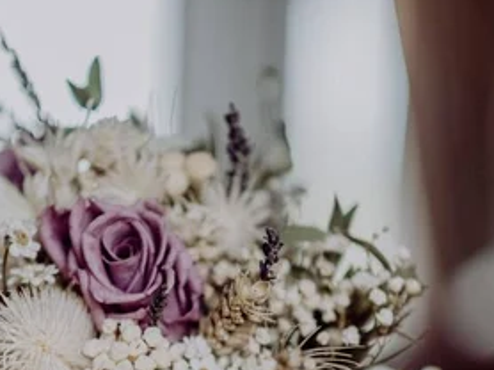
Please tell me how long the purple rose at (125, 262) is.
1) 0.031 m 2) 0.063 m
2) 0.063 m
What width must the gripper clear to close on the purple dried bud at (237, 150)? Measure in meters.
0.009 m
What's the distance to the purple dried bud at (237, 150) from the camera position?
1) 0.539 m 2) 0.817 m
1) 0.539 m
How long is the purple dried bud at (237, 150), as best you can tell?
1) 0.015 m 2) 0.032 m
2) 0.032 m
From the camera, how far is the white spiky flower at (38, 340)?
1) 0.486 m 2) 1.007 m
1) 0.486 m
